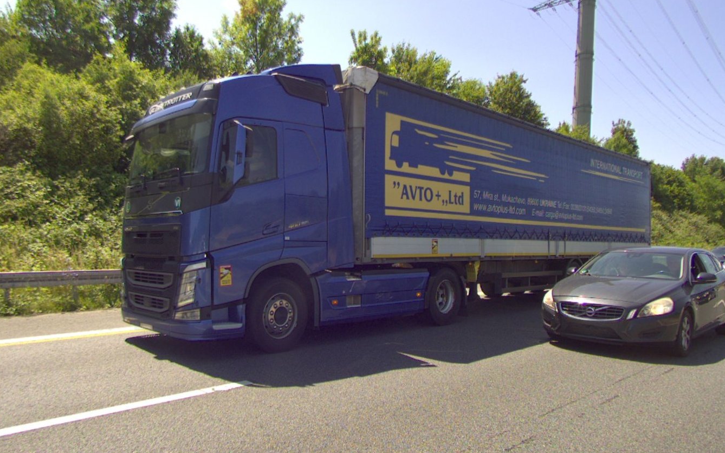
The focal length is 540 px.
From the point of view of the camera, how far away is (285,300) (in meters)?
7.24

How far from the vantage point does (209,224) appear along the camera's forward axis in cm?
645

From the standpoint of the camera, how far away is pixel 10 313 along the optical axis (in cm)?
968

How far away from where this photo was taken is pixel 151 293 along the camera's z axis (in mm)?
7535

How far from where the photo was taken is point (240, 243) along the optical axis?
6642mm

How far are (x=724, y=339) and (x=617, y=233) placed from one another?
710 centimetres

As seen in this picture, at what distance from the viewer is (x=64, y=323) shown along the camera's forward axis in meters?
8.72

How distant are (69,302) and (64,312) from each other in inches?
24.6

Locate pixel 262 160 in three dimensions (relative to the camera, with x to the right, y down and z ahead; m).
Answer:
(-1.43, -0.91, 7.56)

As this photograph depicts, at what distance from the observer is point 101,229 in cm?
1387

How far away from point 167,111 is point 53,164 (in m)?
10.6

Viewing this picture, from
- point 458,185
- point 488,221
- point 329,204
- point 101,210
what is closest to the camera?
point 329,204

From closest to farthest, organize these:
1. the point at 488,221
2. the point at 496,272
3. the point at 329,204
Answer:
the point at 329,204 < the point at 488,221 < the point at 496,272

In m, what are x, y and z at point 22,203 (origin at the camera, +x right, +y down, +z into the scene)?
(-8.94, -0.59, 13.27)

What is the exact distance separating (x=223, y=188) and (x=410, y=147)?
3.69 metres

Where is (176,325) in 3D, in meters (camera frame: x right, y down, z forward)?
(-2.43, 1.25, 6.81)

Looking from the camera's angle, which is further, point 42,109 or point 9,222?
point 42,109

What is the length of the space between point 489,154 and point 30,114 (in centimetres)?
1376

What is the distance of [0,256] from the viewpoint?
11692 mm

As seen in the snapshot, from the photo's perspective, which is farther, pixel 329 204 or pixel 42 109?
pixel 42 109

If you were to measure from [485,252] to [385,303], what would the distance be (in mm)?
2883

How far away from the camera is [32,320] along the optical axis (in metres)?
9.00

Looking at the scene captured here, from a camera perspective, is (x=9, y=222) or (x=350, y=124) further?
(x=9, y=222)
